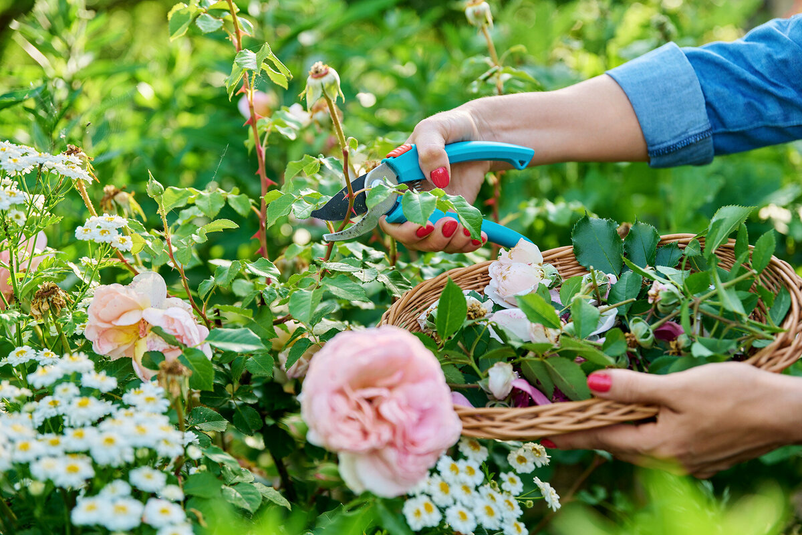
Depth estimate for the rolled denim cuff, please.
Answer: 841 mm, roughly.
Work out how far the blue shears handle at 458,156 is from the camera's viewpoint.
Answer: Somewhere near 759 mm.
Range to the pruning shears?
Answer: Somewhere near 734 mm.
